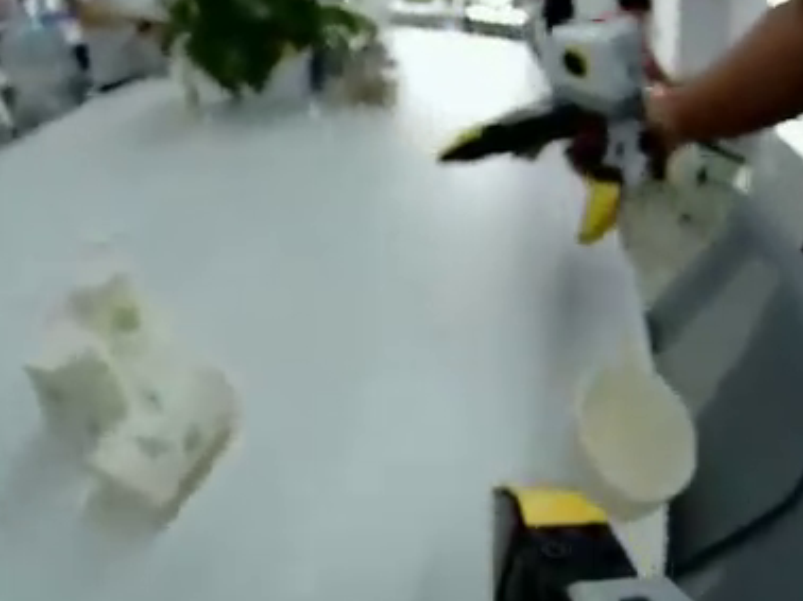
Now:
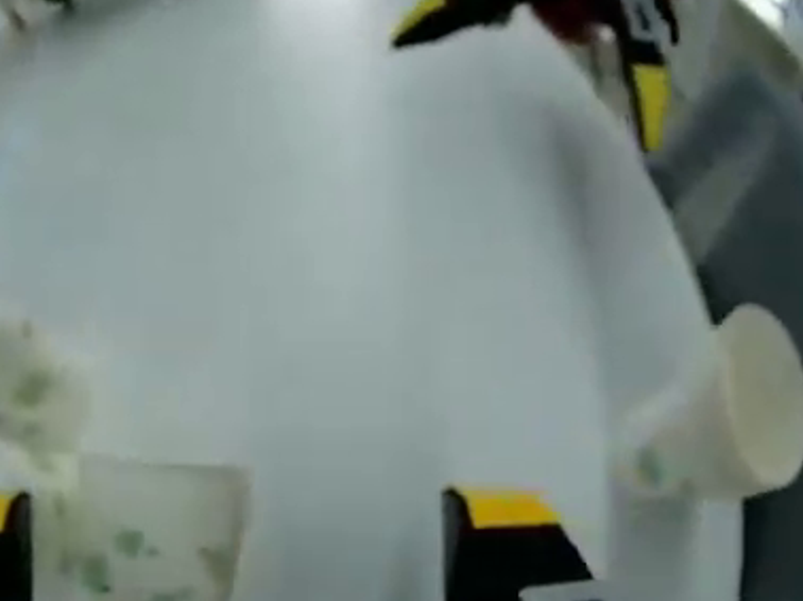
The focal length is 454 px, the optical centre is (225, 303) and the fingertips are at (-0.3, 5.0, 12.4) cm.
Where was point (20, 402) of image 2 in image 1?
[116, 325]
